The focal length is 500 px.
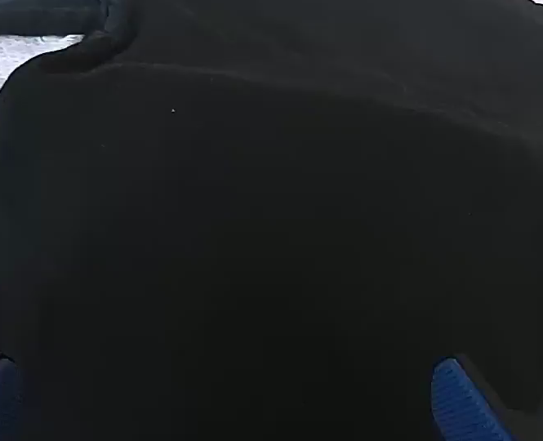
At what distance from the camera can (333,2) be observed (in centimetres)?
30.8

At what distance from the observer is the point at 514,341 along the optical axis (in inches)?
6.87

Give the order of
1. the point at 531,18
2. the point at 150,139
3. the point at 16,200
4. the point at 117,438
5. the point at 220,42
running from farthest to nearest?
the point at 531,18
the point at 220,42
the point at 150,139
the point at 16,200
the point at 117,438

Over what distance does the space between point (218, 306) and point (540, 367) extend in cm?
12.8

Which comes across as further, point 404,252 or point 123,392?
point 404,252

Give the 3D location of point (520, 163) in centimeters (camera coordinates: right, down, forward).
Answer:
(11.9, -2.7, 21.9)

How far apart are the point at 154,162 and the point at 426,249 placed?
0.346ft

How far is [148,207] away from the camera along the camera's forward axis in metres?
0.17

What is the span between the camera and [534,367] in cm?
17.1

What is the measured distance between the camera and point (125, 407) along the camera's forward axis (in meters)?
0.14

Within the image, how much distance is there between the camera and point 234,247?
168 millimetres

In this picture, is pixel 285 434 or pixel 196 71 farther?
pixel 196 71

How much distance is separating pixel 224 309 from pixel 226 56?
0.14m

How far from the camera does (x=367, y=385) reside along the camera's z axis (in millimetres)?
156

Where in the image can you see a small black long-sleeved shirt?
(290,210)

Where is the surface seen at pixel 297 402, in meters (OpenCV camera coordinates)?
(0.009, 0.056, 0.150)

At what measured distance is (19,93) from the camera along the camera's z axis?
169 millimetres

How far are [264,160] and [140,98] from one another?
0.180ft
